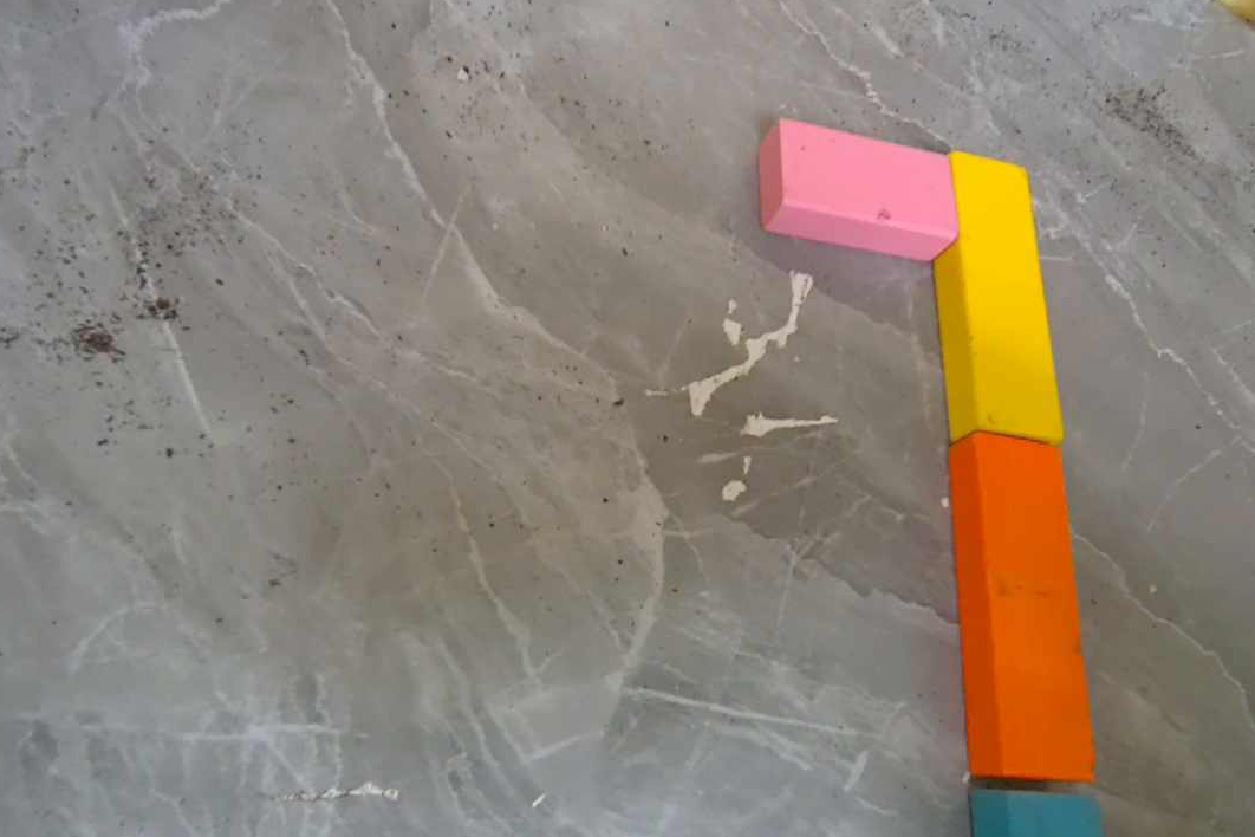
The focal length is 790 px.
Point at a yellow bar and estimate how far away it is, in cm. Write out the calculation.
Position in the image: (999, 363)
Opposite edges: (980, 157), (1007, 435)
Apparent size = sqrt((1007 - 980)**2 + (435 - 157)**2) = 279 px
True size ~ 9.0 cm
Depth = focal length * true size / apparent size = 790 * 9.0 / 279 = 25.5 cm
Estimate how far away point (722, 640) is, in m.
0.205
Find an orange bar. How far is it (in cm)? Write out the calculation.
Position in the image: (1029, 737)
Opposite edges: (1008, 437), (1033, 779)
Apparent size = sqrt((1033 - 1008)**2 + (779 - 437)**2) = 343 px
True size ~ 8.9 cm
Depth = focal length * true size / apparent size = 790 * 8.9 / 343 = 20.5 cm
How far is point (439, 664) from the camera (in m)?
0.185
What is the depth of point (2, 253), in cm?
18.3
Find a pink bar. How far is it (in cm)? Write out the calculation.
Position in the image: (849, 190)
Opposite edges: (759, 172), (955, 210)
Apparent size = sqrt((955 - 759)**2 + (210 - 172)**2) = 200 px
True size ~ 6.3 cm
Depth = focal length * true size / apparent size = 790 * 6.3 / 200 = 24.9 cm
